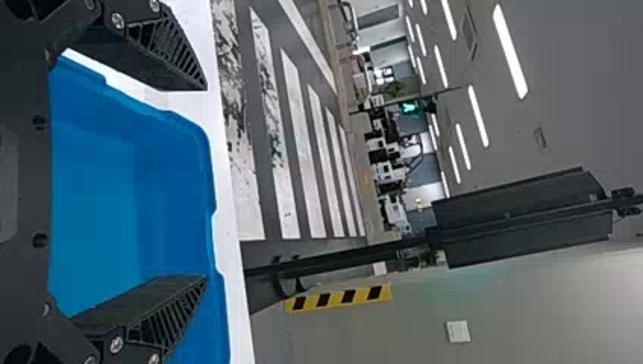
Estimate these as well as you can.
Which object has the greater depth, pixel (241, 190) or pixel (335, 205)? -> pixel (335, 205)
How far back from the lens is pixel (578, 226)? Use m. Leave out the unit. -> 1.4
Compare the depth of pixel (228, 79) and pixel (302, 76). Which is farther? -> pixel (302, 76)
Is pixel (367, 342) less than 4 m out from the lens? -> yes
Compute the depth of pixel (111, 261) in camera coordinates. Use m. Leave out the unit. -> 0.4
how far is pixel (241, 190) from pixel (335, 205) in real life
Use m. Leave out the unit. -> 2.7
